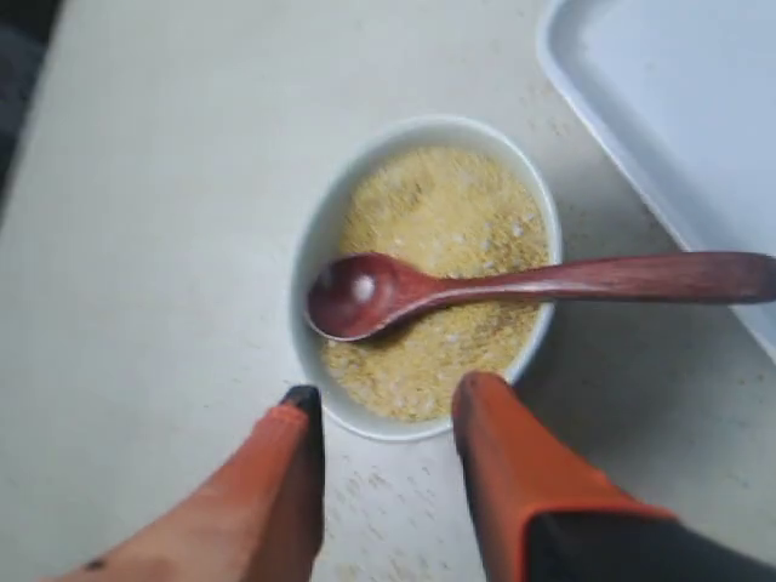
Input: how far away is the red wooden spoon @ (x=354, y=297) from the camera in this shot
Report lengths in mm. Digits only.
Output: 252
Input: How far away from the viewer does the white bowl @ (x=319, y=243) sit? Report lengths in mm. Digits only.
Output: 271
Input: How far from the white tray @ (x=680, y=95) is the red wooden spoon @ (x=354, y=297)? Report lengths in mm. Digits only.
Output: 154
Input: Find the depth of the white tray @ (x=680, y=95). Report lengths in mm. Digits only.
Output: 239
